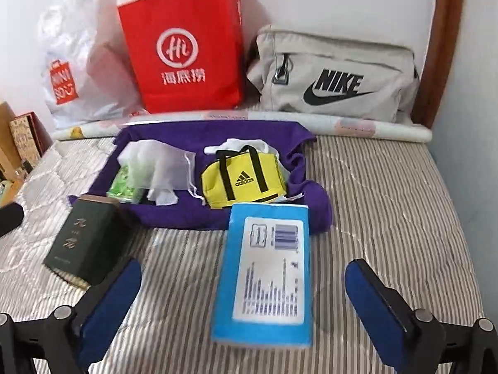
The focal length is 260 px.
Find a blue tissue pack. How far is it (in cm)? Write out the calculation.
Pixel: (265, 275)
Edge pixels: (219, 274), (310, 276)
Size in pixels = sqrt((310 - 219)**2 + (276 - 274)**2) = 91 px
Actual size ~ 8.8 cm
Depth = focal length * actual size / size in pixels = 260 * 8.8 / 91 = 25.1 cm
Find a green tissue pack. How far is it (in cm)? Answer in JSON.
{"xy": [125, 188], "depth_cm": 35.5}
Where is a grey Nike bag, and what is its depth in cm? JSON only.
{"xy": [334, 76], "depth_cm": 42.0}
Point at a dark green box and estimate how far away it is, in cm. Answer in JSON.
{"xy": [85, 244], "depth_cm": 26.0}
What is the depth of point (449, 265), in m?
0.271
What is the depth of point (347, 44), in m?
0.404
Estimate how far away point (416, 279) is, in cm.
26.7
